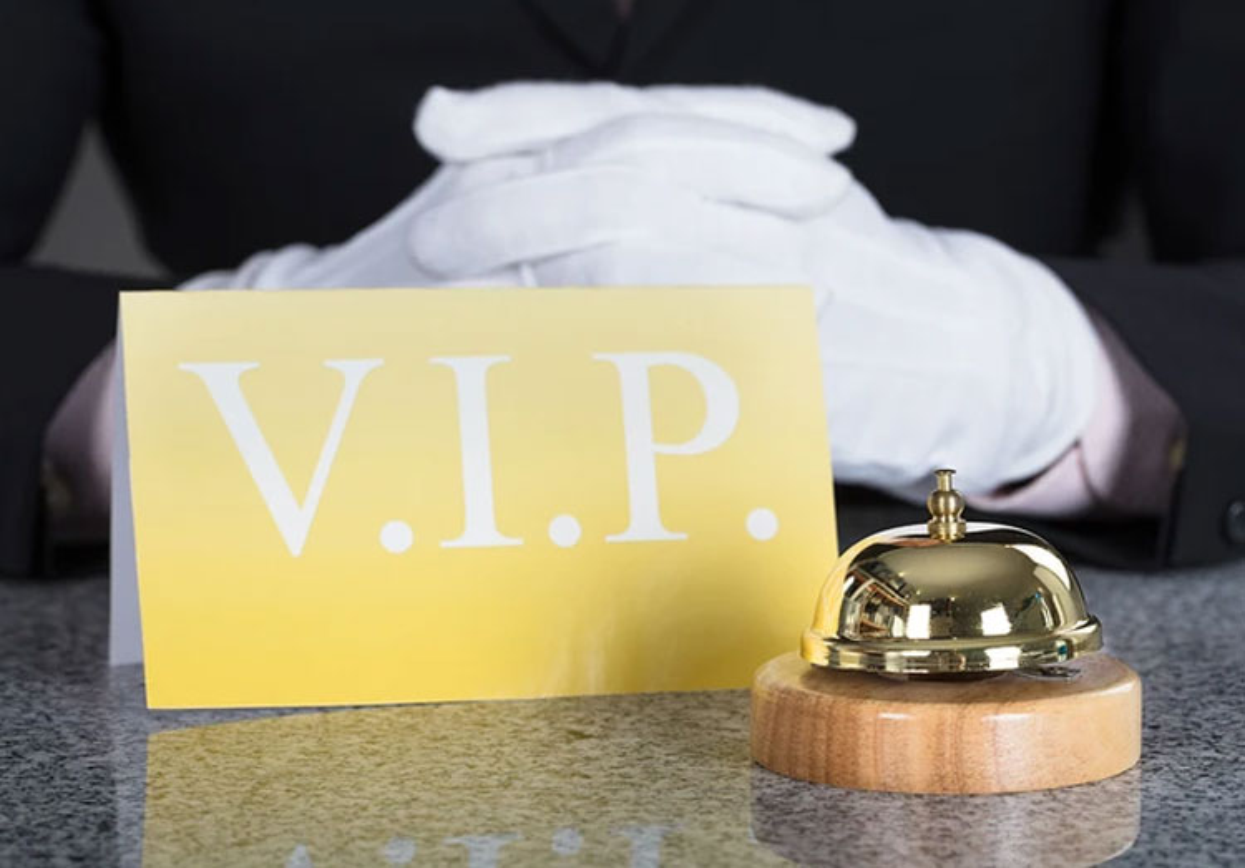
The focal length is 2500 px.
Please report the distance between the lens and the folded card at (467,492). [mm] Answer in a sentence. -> The camera is separated from the folded card at (467,492) by 606 millimeters.
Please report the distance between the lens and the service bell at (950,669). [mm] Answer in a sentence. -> The camera is separated from the service bell at (950,669) by 519 millimeters.
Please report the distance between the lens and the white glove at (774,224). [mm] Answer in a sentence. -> The camera is separated from the white glove at (774,224) by 730 millimeters.
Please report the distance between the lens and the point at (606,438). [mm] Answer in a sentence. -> The camera is separated from the point at (606,438) by 612 millimeters.
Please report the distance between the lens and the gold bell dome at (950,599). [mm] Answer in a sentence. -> The camera is separated from the gold bell dome at (950,599) by 524 millimeters.
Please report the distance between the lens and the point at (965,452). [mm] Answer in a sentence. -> The camera is separated from the point at (965,452) by 774 millimeters.
